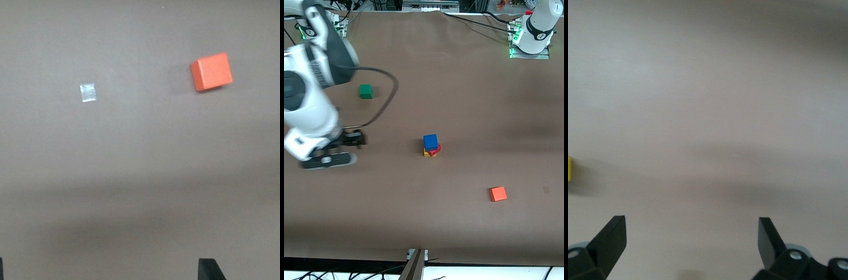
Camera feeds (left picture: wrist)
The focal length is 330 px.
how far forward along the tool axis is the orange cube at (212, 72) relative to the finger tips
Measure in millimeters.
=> 385mm
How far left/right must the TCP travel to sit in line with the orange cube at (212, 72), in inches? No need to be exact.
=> right by 6in
